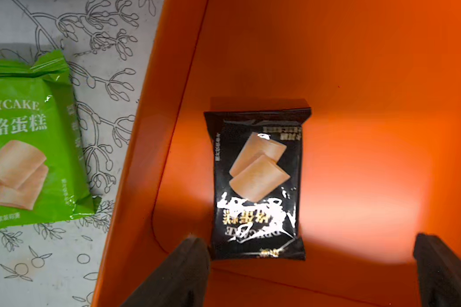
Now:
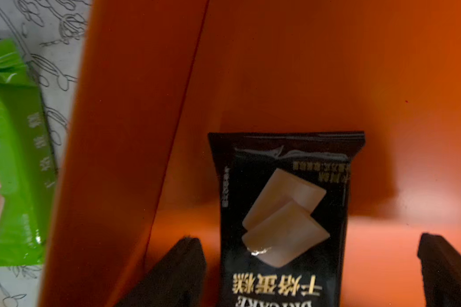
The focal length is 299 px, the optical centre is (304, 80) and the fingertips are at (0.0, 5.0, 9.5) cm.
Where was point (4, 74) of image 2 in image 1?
[53, 75]
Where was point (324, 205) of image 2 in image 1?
[285, 156]
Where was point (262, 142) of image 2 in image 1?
[241, 116]
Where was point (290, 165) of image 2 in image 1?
[261, 129]
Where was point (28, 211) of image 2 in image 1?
[66, 177]
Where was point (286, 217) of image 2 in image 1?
[260, 165]
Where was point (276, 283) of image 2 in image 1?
[254, 214]
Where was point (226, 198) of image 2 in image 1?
[218, 154]
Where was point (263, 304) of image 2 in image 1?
[244, 230]
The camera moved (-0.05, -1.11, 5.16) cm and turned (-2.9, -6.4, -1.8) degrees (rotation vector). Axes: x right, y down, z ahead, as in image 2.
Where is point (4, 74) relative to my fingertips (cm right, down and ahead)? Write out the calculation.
Match in image 1: (53, 75)
Lens distortion: small
With the camera's turn undone = (53, 75) rotated by (2.9, 6.4, 1.8) degrees = (105, 54)
Shift in x = 105 − 4 = 101 px
Pixels from centre = 105 − 304 = -199 px
Depth = (focal length × move right − pixels from centre × move ahead) ÷ shift = (299 × (-0.05) − (-199) × 5.16) ÷ 101 = (-14.95 − (-1026.84)) ÷ 101 = 1011.89 ÷ 101 = 10.0 cm
Right of the camera = (x − centre x) × depth ÷ focal length = (4 − 304) × 10.0 ÷ 299 = -10.0 cm
Down from the camera = (y − centre y) × depth ÷ focal length = (74 − 80) × 10.0 ÷ 299 = -0.2 cm
Offset = (right, down, depth) − fingertips = (-10.0, -0.2, 10.0) − (0.0, 5.0, 9.5) = (-10.0, -5.2, 0.5) cm
Between the fingers? no
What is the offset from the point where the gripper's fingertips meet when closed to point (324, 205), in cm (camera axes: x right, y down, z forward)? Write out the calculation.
Match in image 1: (285, 156)
Lens distortion: small
With the camera's turn undone = (285, 156) rotated by (2.9, 6.4, 1.8) degrees = (316, 140)
Shift in y = 140 − 205 = -65 px
Pixels from centre = 140 − 80 = 60 px
Depth = (focal length × move down − pixels from centre × move ahead) ÷ shift = (299 × (-1.11) − 60 × 5.16) ÷ (-65) = (-331.89 − 309.6) ÷ (-65) = -641.49 ÷ (-65) = 9.9 cm
Right of the camera ≈ 0.6 cm
Down from the camera ≈ 3.9 cm
Offset = (right, down, depth) − fingertips = (0.6, 3.9, 9.9) − (0.0, 5.0, 9.5) = (0.6, -1.1, 0.4) cm
Between the fingers? maybe
